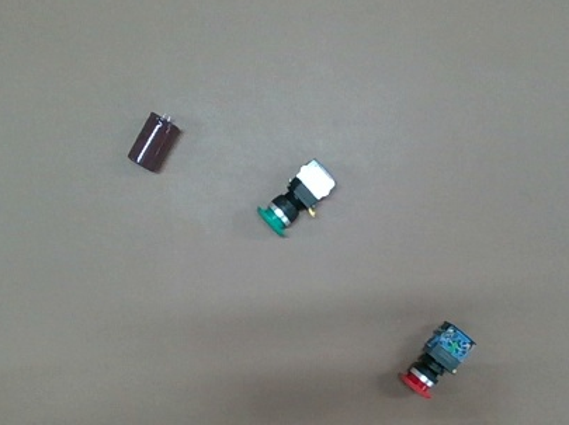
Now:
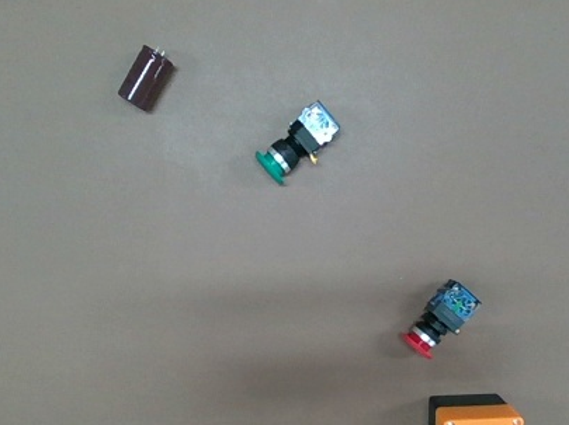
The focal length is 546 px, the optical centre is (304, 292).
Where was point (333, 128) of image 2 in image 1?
[330, 183]
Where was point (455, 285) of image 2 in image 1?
[450, 327]
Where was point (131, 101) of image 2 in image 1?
[140, 163]
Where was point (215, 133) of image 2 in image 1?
[219, 190]
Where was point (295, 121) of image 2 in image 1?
[294, 178]
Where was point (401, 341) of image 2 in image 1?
[400, 382]
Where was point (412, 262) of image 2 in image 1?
[408, 307]
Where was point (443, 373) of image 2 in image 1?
[442, 412]
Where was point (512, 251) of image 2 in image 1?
[503, 293]
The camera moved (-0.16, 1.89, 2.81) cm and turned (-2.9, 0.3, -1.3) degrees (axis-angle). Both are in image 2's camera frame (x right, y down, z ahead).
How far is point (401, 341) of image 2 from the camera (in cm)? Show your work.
Same point in image 1: (400, 382)
Lens distortion: small
With the camera's turn undone = (400, 382) rotated by (2.9, -0.3, 1.3) degrees = (395, 356)
Disparity in y = 356 - 341 = 15 px
Pixels from centre = 356 - 292 = 64 px
Depth = (focal length × move down - pixels from centre × move ahead) / disparity = (546 × 1.89 - 64 × 2.81) / 15 = (1031.94 - 179.84) / 15 = 852.1 / 15 = 56.8 cm
